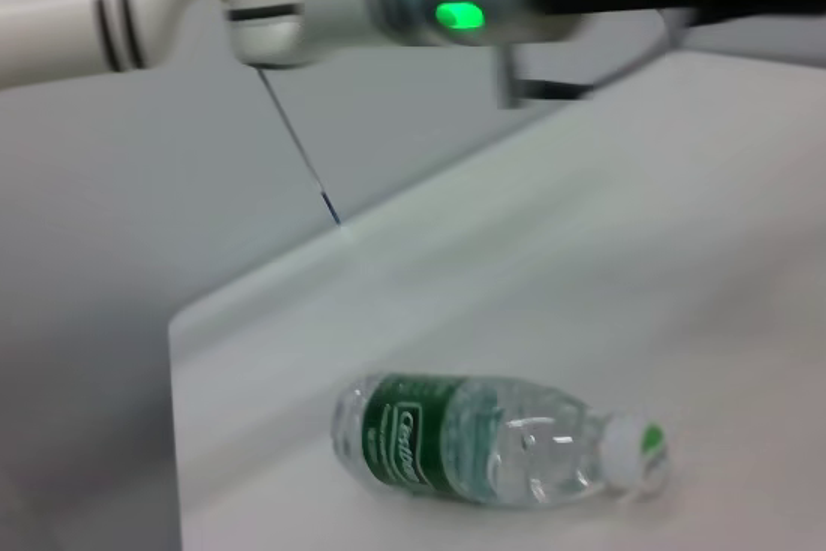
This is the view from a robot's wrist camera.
Query: Do you know how wide the bottle is? Answer in centimetres. Just the number.
Result: 6.1
Query: Estimate how far from the lens the bottle is. Answer in centimetres. Just the number.
Result: 42.7
